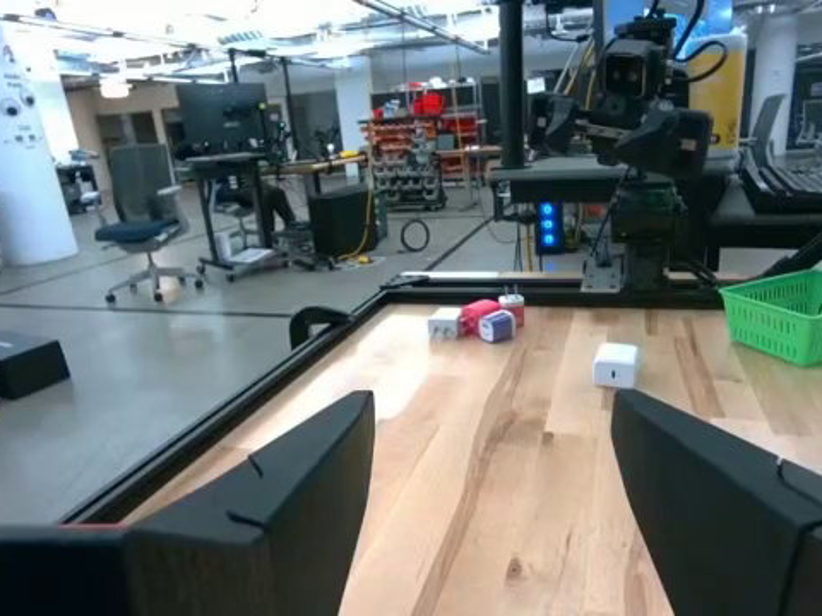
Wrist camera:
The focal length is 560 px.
**Shifting the red charger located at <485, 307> which way, left or right in the camera view, would widen the horizontal gap between it and the white cube located at <619, 356>?**
left

**Suppose someone rolled the white cube located at <619, 356> directly at the red charger. Would it head toward the right or left of the photo?**
left

